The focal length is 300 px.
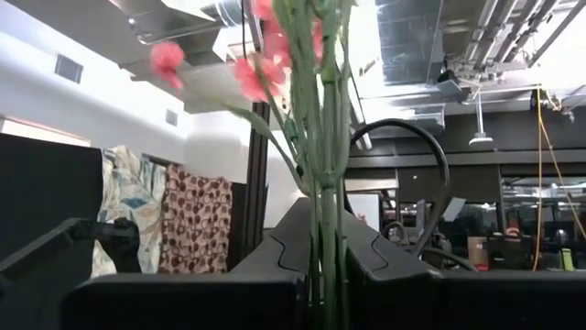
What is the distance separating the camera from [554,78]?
3.025 m

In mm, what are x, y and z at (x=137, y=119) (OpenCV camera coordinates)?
(-2078, -585, 4007)

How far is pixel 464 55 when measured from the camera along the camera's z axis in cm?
273.5

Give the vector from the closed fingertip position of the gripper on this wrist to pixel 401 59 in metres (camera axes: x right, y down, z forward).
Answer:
(1.030, -0.982, 2.629)

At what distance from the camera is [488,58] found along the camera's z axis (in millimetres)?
2783

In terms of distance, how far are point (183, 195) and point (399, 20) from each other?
2944 mm

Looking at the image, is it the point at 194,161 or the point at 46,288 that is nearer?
the point at 46,288

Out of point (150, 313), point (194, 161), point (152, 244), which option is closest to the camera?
point (150, 313)

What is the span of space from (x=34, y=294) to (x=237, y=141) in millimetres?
2873

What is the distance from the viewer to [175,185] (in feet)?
11.688

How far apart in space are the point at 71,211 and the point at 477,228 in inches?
172.37

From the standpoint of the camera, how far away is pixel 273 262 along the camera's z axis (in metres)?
0.061

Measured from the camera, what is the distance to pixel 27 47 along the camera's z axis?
305.6 centimetres

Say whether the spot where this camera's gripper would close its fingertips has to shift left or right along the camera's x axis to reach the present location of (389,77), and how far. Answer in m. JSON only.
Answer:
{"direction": "right", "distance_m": 1.008}

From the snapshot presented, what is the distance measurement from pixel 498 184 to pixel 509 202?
0.233 meters

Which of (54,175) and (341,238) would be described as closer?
(341,238)

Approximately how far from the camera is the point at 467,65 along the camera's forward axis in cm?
280.7

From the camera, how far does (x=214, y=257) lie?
147.84 inches

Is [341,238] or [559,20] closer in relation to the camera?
[341,238]

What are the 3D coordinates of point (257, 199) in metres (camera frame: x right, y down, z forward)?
(-0.076, 0.087, 0.700)

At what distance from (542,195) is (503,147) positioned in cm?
69.9

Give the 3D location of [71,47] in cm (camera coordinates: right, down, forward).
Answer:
(-255.5, -134.9, 341.6)

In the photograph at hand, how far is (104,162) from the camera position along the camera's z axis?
302.4 centimetres

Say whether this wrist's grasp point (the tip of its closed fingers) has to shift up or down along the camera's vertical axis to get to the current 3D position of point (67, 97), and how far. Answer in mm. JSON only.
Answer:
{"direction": "up", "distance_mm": 753}

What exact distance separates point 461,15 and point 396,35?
50.0 centimetres

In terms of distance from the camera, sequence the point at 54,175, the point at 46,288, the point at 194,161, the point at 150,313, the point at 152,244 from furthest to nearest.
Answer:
the point at 194,161 > the point at 152,244 > the point at 54,175 > the point at 46,288 > the point at 150,313

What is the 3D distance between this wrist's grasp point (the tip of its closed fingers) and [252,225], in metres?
0.604
